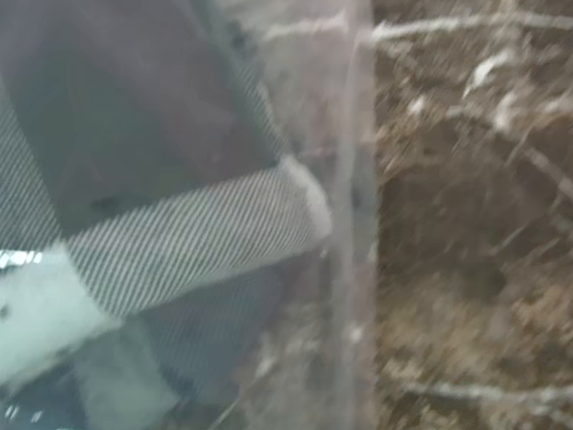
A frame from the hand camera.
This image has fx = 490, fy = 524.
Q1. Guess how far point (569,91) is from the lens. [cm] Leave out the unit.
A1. 19.5

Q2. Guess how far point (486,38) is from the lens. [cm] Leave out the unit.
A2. 22.7

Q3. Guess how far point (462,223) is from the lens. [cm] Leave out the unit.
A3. 19.9

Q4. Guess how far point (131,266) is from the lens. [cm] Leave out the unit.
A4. 17.7

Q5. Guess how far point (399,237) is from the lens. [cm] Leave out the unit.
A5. 21.1

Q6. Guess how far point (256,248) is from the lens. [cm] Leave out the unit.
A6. 19.2

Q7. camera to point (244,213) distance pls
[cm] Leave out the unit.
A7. 18.8

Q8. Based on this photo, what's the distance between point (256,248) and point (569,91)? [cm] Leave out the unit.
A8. 15.0

